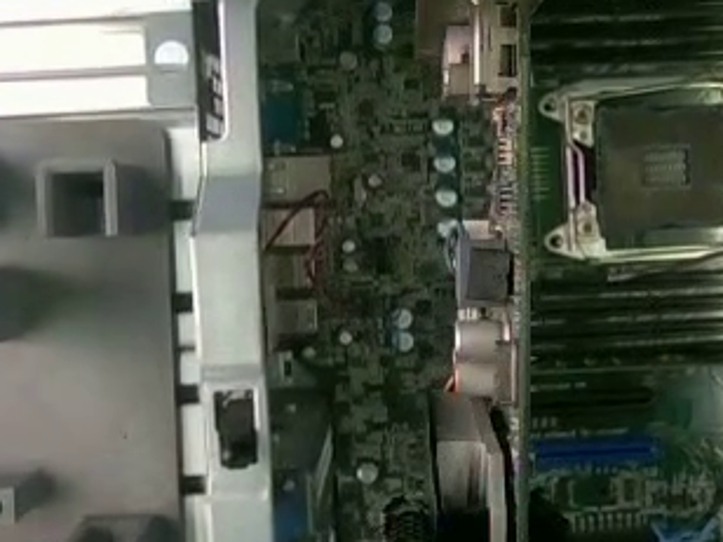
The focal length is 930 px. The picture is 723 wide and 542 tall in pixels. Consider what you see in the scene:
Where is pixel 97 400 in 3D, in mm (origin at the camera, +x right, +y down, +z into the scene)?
(-113, 56, 408)

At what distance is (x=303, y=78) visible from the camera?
38.0 cm

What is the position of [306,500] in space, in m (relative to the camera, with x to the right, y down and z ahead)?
(-0.016, 0.069, 0.279)

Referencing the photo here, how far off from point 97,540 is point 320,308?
13.5 centimetres

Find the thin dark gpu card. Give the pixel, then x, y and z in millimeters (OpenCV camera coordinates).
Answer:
(475,498), at (17, 34, 139)

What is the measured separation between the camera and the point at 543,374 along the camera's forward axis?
381 mm

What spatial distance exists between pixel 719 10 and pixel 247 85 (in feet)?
0.731

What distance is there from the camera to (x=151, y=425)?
407 millimetres

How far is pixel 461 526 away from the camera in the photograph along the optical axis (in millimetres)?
134

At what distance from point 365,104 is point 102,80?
11.5 cm

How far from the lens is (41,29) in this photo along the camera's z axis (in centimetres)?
40.4

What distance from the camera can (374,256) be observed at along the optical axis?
14.90 inches

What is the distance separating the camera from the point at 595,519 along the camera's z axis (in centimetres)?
38.5

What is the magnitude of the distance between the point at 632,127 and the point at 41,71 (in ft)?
0.826

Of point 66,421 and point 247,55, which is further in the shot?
point 66,421

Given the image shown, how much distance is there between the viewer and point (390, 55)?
378mm

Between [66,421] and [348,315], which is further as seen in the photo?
[66,421]

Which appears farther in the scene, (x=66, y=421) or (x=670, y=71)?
(x=66, y=421)
